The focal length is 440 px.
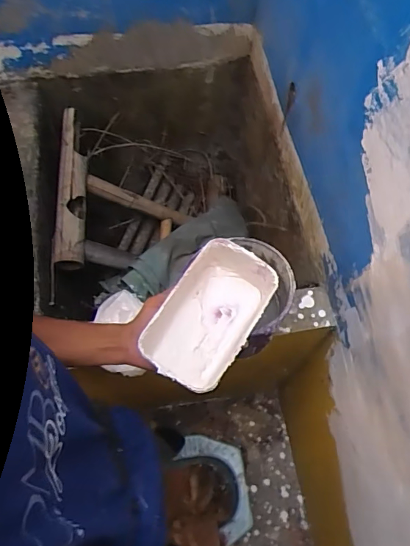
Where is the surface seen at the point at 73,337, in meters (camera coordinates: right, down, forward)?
(-0.174, 0.086, 0.574)

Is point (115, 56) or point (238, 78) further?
point (238, 78)

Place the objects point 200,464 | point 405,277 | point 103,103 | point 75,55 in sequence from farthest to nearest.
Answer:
1. point 200,464
2. point 103,103
3. point 75,55
4. point 405,277

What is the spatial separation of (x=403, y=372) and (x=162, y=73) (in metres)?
1.03

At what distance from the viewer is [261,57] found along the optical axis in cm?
118.0

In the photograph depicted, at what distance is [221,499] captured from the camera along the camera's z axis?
1.47m

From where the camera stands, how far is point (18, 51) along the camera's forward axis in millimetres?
1138

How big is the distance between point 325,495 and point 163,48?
58.19 inches

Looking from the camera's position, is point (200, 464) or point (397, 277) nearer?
point (397, 277)

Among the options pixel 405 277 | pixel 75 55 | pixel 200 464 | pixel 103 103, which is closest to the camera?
pixel 405 277

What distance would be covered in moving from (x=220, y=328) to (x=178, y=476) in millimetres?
1143

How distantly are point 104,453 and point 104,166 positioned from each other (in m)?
1.16

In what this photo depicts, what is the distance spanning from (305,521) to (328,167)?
1164mm

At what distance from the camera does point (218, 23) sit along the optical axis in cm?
116.2

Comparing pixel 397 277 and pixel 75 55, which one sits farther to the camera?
pixel 75 55

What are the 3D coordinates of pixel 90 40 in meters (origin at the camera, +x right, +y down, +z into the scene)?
(-0.299, -0.608, 1.139)

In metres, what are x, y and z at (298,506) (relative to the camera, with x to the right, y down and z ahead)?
(0.314, 0.781, 1.459)

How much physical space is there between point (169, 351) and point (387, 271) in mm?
366

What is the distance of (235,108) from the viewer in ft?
4.94

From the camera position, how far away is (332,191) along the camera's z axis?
0.89m

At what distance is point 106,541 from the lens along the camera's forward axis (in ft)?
1.46

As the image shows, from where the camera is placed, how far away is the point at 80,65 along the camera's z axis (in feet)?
3.92

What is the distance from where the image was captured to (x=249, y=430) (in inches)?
60.51
